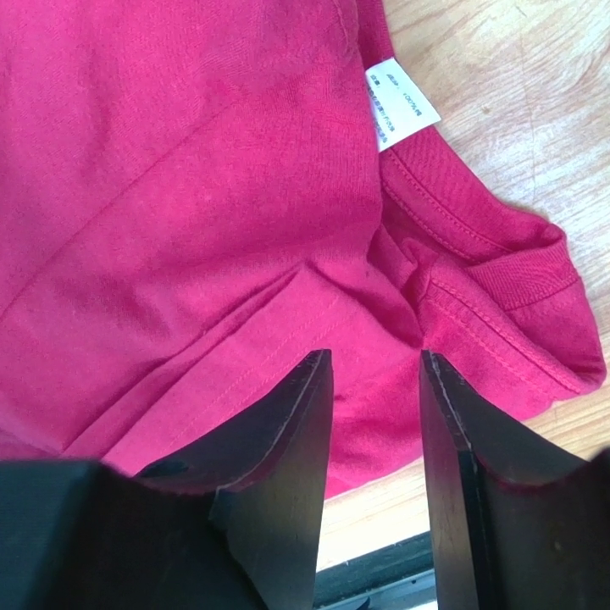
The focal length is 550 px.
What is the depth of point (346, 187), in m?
0.191
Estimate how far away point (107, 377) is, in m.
0.225
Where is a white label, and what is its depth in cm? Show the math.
Position in the image: (403, 111)
Edges: (374, 66), (410, 134)
Size in the image = √((410 - 374)² + (134 - 66)²) = 77 px
Actual size ≈ 2.4 cm
Depth = focal length · actual size / size in the image = 550 · 2.4 / 77 = 17.1 cm
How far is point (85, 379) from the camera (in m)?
0.228
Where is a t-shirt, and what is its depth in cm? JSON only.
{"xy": [135, 223], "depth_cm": 20.2}
